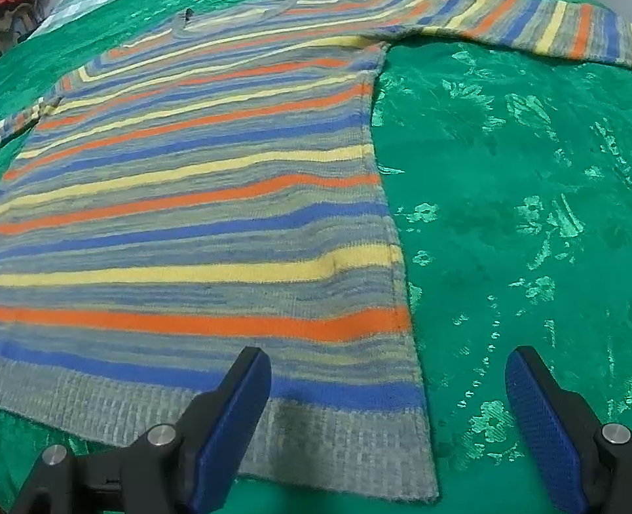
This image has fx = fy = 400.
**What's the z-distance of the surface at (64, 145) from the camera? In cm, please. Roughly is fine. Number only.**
32

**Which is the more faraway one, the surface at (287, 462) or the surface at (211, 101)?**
surface at (211, 101)

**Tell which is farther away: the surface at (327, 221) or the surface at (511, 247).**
surface at (327, 221)

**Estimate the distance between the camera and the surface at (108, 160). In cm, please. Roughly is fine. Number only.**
27

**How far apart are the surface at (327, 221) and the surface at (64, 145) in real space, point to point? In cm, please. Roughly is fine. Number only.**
30

